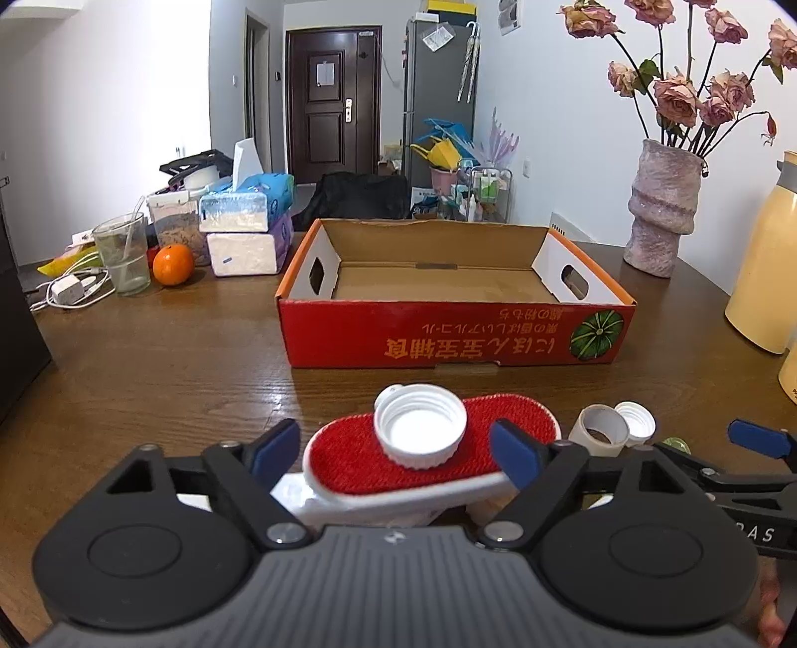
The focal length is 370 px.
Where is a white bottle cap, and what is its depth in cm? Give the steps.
Pixel: (420, 432)
Edges: (373, 426), (465, 426)
Size in the image = 465 - 373 = 92 px
Physical size: about 4.0 cm
Depth = focal length * physical size / size in the image = 370 * 4.0 / 92 = 16.1 cm
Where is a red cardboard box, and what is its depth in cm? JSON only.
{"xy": [449, 337], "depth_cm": 31.2}
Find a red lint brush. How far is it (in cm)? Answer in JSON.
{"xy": [353, 457], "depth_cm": 16.6}
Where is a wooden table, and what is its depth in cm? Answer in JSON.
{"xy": [165, 369], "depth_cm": 31.8}
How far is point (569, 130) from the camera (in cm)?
127.6
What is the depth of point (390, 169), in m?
4.075
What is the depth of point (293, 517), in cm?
6.4
